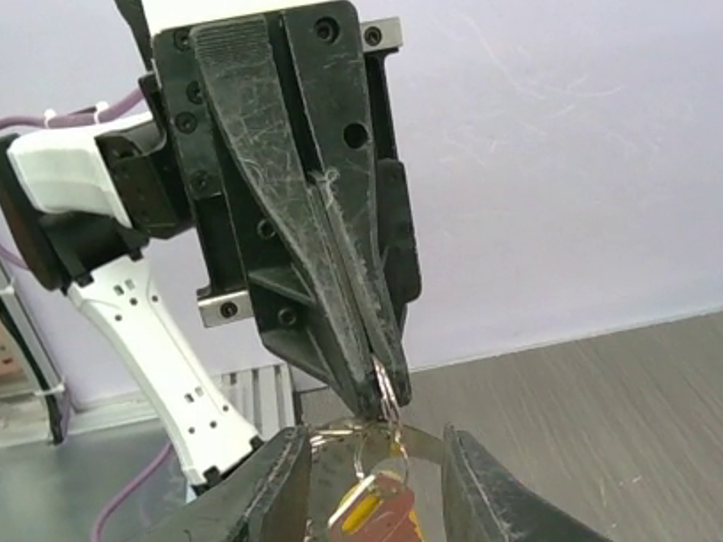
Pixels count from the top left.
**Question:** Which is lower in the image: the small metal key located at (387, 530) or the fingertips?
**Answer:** the small metal key located at (387, 530)

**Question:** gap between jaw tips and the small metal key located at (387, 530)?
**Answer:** 2.0 inches

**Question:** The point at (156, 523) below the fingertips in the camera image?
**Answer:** yes

